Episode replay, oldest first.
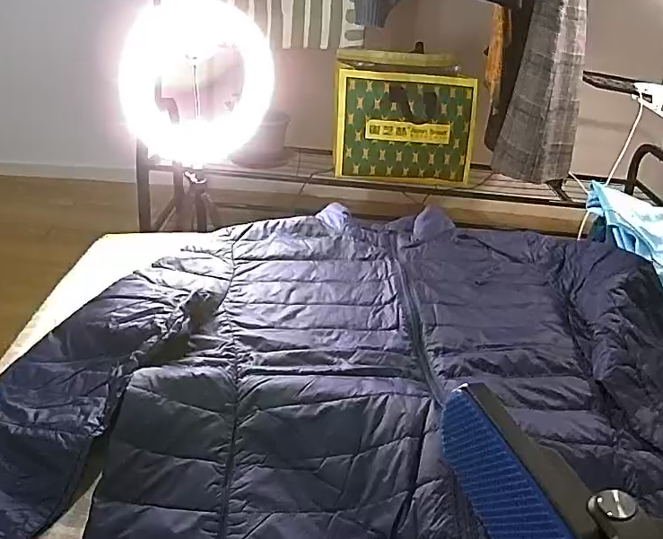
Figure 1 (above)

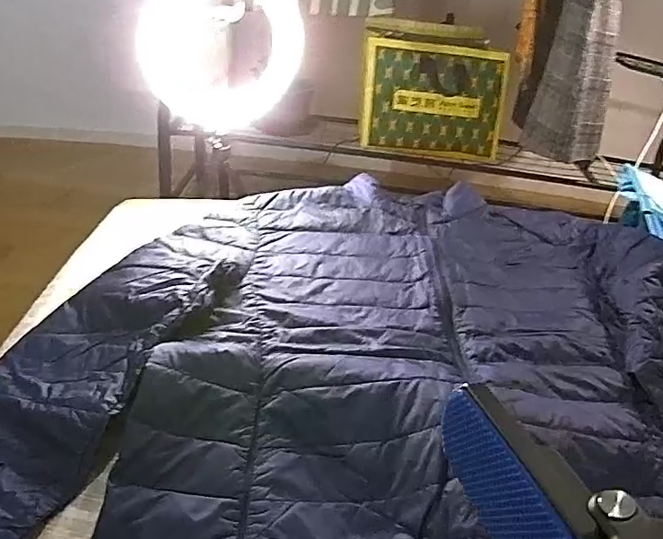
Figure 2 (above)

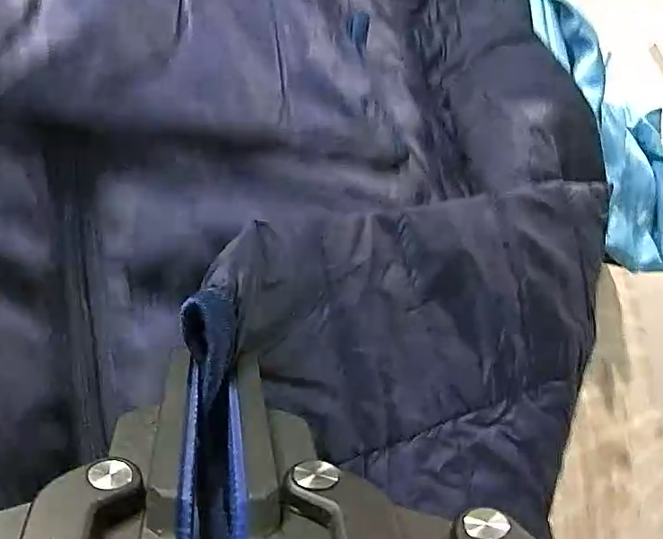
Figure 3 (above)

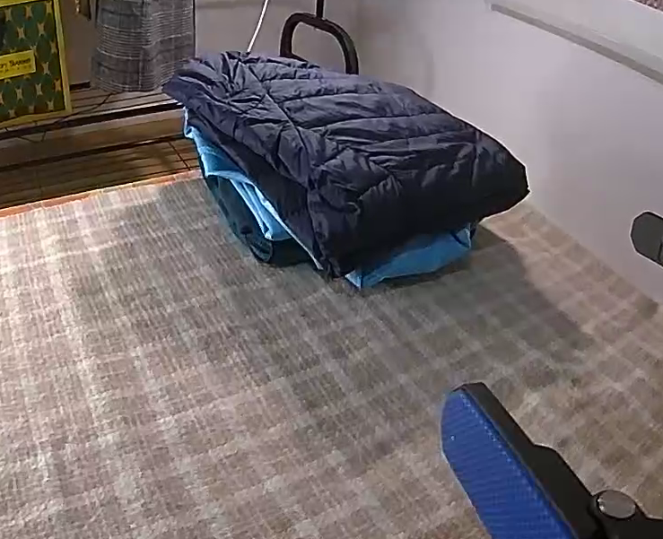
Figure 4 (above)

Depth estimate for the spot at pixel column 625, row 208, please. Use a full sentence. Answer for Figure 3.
In camera coordinates, the spot at pixel column 625, row 208 has a depth of 0.40 meters.

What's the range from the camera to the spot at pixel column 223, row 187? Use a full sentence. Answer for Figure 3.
The distance between the camera and the spot at pixel column 223, row 187 comes out to 0.19 meters.

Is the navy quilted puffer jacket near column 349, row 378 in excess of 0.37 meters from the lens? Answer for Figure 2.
yes

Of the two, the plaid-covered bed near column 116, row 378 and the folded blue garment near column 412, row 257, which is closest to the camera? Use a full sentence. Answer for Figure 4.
Weighing the plaid-covered bed near column 116, row 378 against the folded blue garment near column 412, row 257 for camera distance, the nearer is the plaid-covered bed.

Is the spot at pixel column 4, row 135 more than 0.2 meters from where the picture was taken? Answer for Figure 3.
no

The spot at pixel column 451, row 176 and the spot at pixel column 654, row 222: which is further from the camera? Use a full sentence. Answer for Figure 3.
For the spot at pixel column 451, row 176 versus the spot at pixel column 654, row 222, the deeper object is the spot at pixel column 654, row 222.

